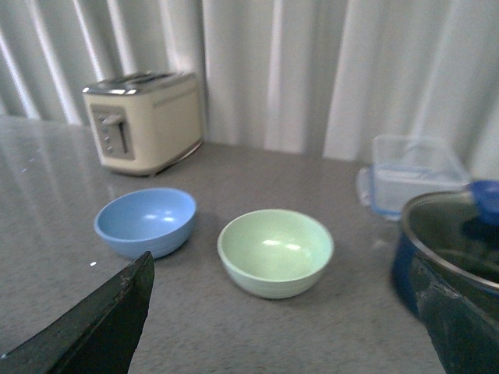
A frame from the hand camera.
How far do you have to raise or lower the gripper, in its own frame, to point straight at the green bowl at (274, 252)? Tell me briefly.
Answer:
It's 21.5 cm down in the gripper's frame.
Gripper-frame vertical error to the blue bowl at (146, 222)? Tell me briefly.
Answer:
Move the gripper 21.6 cm down.
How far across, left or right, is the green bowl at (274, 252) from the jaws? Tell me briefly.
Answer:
It's 2.5 cm to the right.
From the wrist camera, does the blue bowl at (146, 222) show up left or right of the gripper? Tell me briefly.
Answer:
Left, no doubt.
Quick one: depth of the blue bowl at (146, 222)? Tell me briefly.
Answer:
48.4 cm, roughly.
